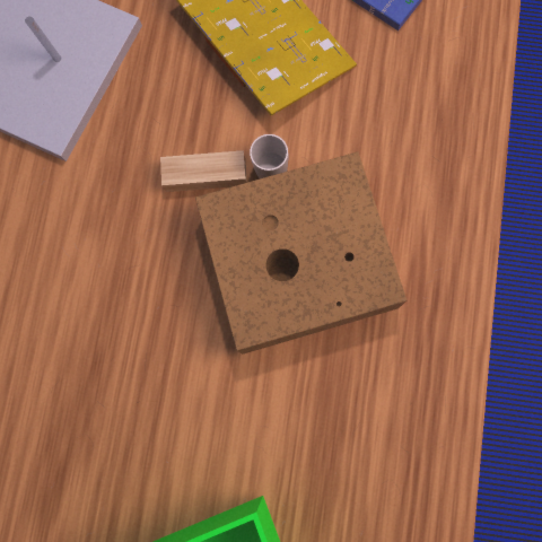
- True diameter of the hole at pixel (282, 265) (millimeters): 28
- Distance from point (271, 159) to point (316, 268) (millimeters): 129
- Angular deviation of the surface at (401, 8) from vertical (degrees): 89
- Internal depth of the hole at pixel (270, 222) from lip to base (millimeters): 4
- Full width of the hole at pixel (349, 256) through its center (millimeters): 8
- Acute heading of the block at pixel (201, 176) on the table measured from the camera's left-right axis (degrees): 4
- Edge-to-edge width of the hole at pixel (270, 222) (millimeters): 13
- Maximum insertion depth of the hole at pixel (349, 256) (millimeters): 13
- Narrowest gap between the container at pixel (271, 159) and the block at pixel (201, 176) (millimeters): 7
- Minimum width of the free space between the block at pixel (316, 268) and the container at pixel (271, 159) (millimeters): 8
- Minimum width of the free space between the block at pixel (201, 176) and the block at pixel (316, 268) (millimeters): 14
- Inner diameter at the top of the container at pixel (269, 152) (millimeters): 31
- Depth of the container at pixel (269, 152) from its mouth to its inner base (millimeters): 38
